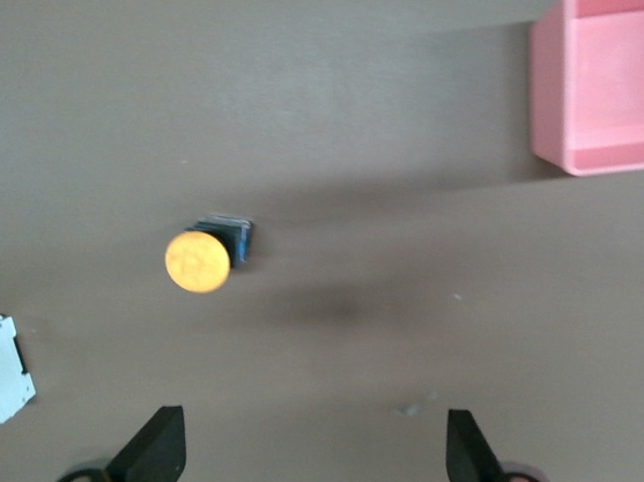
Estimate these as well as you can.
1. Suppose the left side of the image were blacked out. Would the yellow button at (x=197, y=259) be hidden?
yes
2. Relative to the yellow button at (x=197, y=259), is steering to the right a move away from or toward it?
away from
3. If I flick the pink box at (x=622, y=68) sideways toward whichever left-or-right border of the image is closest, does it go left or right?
right
